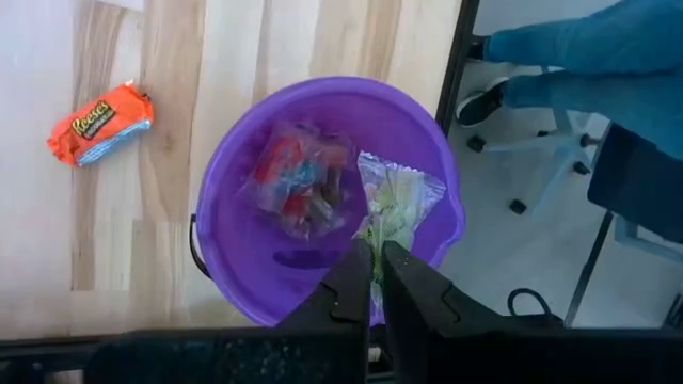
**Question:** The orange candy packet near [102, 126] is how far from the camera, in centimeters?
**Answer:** 25.8

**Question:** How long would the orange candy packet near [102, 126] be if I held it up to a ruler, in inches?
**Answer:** 3.1

